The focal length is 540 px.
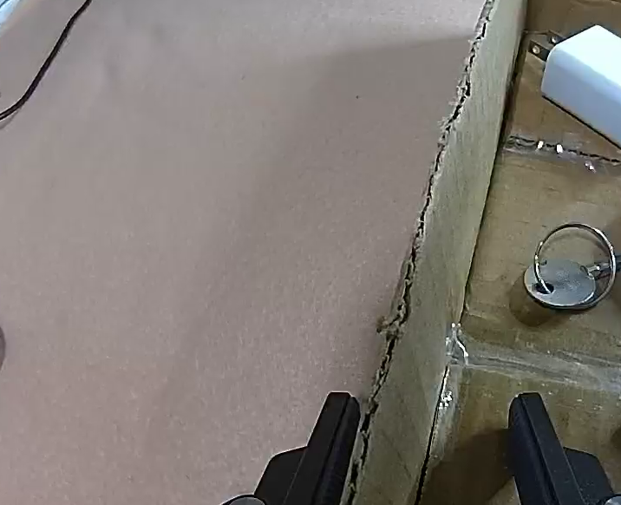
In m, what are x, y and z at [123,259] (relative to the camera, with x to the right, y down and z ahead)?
(-0.067, 0.002, 0.182)

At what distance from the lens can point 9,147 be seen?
0.240 m

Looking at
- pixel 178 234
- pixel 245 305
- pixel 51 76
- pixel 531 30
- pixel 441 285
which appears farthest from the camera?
pixel 51 76

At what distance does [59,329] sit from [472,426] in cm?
13.8

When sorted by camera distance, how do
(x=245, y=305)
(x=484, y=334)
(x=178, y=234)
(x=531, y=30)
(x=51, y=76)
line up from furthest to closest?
(x=51, y=76) > (x=531, y=30) > (x=178, y=234) > (x=245, y=305) > (x=484, y=334)

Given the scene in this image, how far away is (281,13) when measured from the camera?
26.0 cm

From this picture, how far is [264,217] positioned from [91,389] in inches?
3.17

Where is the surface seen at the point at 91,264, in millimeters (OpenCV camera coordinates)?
(-81, 4, 184)

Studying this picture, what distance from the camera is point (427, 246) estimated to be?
9.2 centimetres

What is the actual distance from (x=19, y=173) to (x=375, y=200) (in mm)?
170

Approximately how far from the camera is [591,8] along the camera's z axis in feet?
0.636

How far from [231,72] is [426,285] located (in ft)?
0.574

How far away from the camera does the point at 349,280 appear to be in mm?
160

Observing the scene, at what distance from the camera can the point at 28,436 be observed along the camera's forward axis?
150mm

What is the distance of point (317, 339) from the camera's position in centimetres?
15.1

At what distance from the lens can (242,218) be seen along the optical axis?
0.182 metres

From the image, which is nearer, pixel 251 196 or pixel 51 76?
pixel 251 196

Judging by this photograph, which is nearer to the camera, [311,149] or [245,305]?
[245,305]

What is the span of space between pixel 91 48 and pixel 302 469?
279mm

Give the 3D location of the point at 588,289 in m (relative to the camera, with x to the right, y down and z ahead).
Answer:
(0.078, 0.010, 0.137)

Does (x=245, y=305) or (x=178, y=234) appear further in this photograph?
(x=178, y=234)

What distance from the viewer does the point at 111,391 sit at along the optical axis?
15.4 centimetres

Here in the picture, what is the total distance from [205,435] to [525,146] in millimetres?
140
